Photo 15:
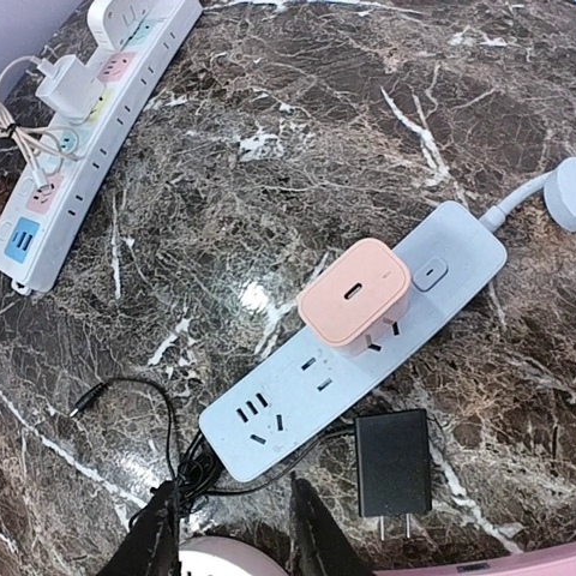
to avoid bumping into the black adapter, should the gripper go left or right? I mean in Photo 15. left
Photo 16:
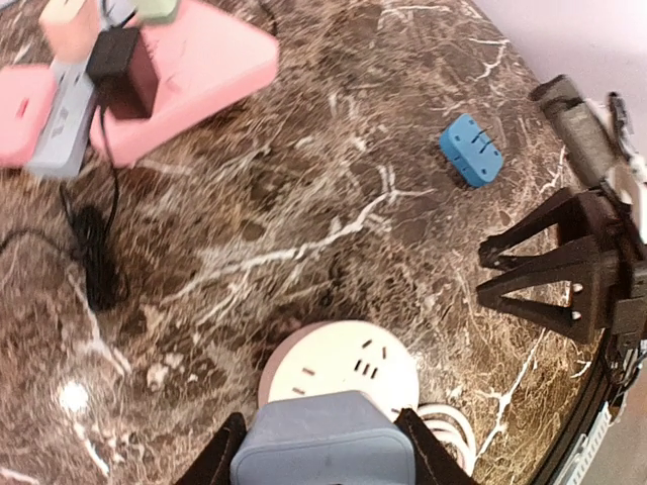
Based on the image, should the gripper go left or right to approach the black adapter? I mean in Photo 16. left
